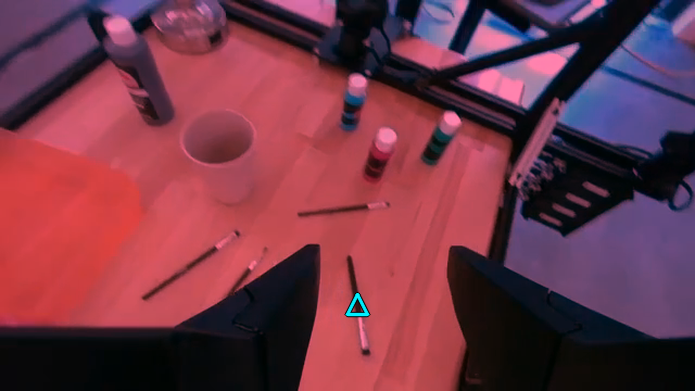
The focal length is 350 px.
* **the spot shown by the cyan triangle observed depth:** 18.3 inches
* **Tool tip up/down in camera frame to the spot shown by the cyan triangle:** Down
